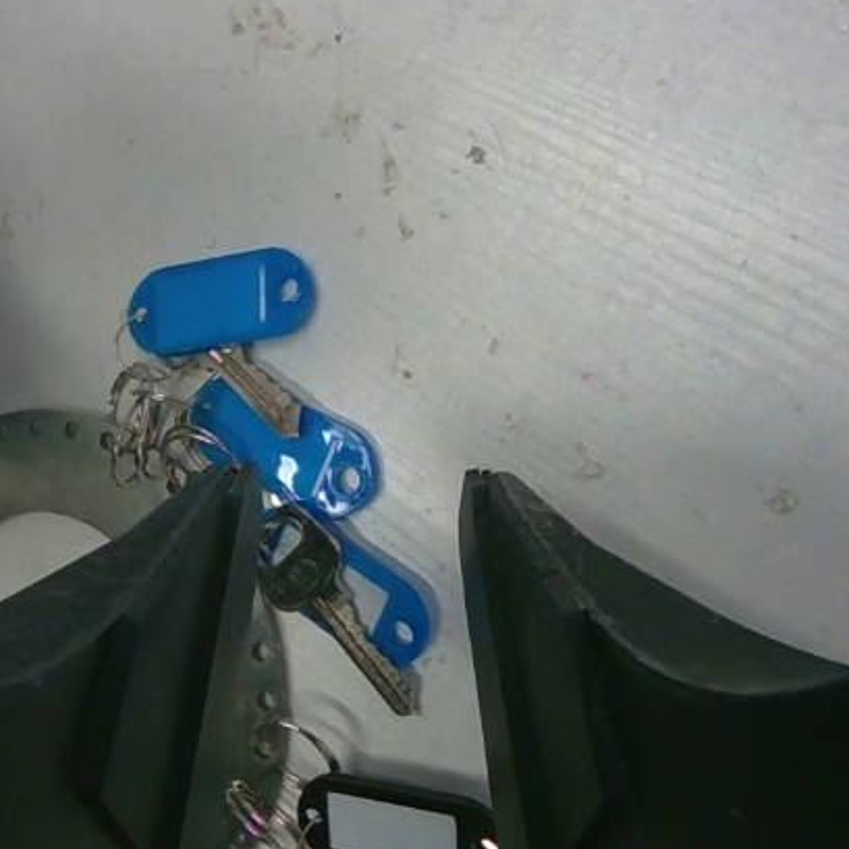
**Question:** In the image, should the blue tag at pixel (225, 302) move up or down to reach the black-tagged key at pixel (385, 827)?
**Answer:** down

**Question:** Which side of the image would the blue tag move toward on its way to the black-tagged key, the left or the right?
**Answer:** right

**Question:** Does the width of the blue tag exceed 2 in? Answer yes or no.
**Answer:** no

